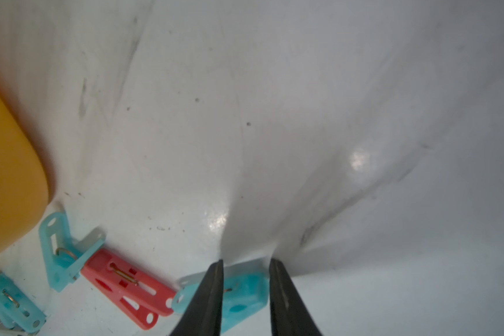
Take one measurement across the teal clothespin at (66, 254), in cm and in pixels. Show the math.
Physical size ~ 2.7 cm
Edge pixels: (39, 234), (82, 266)
Size in the image = sqrt((82 - 39)**2 + (266 - 234)**2) = 54 px
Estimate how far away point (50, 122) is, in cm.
8.7
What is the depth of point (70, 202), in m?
0.106
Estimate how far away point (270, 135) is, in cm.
6.9
